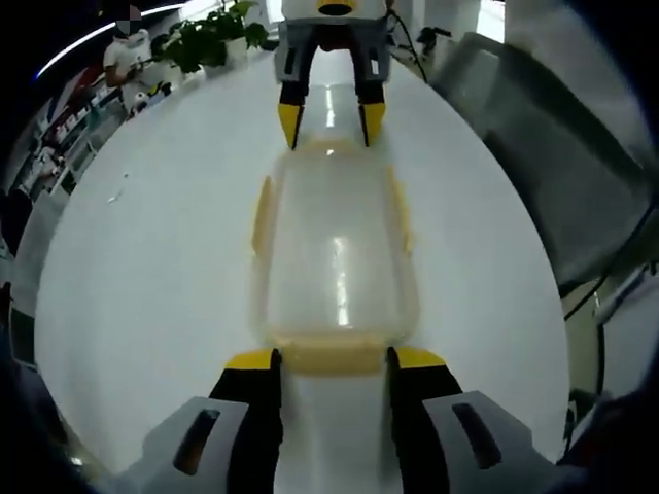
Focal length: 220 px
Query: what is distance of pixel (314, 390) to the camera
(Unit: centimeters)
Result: 11.6 cm
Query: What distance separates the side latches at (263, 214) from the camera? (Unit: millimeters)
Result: 177 mm
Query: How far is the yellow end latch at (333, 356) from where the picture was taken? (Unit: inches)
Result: 4.6 in
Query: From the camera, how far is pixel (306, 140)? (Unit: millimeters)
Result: 227 mm
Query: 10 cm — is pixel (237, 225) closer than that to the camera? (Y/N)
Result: N
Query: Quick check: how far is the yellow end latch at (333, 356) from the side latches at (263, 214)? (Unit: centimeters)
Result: 12.5 cm
